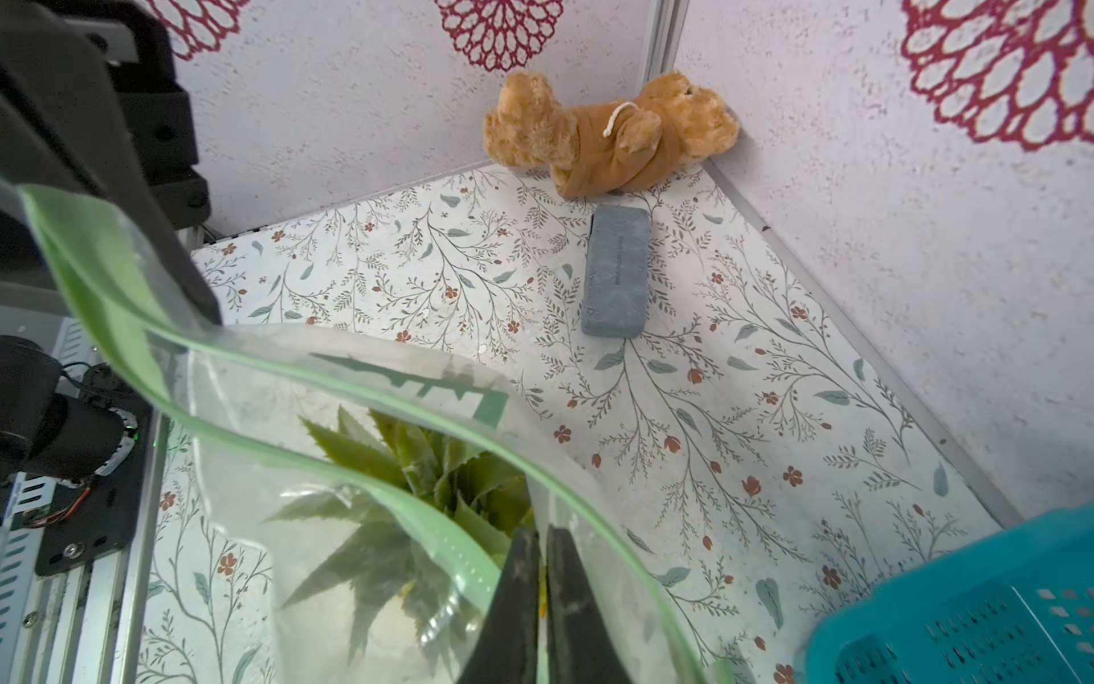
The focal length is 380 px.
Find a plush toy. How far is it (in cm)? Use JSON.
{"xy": [617, 146], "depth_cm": 44.8}
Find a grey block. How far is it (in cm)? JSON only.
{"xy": [617, 262], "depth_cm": 43.5}
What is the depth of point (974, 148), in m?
0.309
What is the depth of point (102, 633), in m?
0.314
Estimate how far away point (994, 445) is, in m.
0.359
